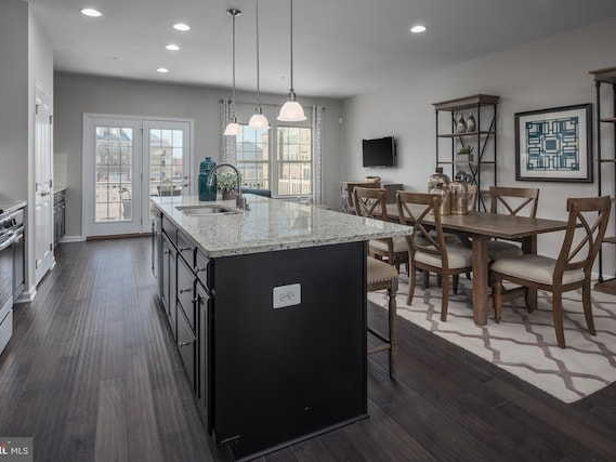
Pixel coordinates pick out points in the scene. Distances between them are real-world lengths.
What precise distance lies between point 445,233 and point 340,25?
247 cm

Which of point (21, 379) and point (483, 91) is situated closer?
point (21, 379)

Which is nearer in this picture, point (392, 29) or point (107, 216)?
point (392, 29)

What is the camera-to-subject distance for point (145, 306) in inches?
132

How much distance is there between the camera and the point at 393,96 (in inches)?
282

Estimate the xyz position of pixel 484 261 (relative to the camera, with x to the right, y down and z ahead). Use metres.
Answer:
(1.27, 0.22, 2.92)

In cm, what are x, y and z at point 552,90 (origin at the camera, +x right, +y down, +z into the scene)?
(278, -160, 464)

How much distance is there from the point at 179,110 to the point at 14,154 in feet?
13.3

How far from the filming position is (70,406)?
6.24 feet

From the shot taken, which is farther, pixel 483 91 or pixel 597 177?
pixel 483 91

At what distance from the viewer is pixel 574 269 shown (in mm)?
2665

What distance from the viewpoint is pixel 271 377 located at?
1599 mm

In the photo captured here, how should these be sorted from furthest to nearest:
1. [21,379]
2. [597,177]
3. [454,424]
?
[597,177] > [21,379] > [454,424]

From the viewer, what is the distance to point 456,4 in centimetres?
377

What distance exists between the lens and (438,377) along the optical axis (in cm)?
220

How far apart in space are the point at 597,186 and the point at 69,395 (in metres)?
4.98

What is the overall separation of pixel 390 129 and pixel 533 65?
2733 millimetres

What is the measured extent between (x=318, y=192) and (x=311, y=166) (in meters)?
0.57

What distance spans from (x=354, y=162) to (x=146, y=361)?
21.8 feet

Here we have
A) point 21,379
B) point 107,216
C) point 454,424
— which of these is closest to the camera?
point 454,424

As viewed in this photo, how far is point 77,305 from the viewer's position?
3.39 m

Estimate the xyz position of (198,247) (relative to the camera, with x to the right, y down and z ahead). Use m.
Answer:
(-0.42, 0.06, 1.54)

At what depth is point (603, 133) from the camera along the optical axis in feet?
13.7
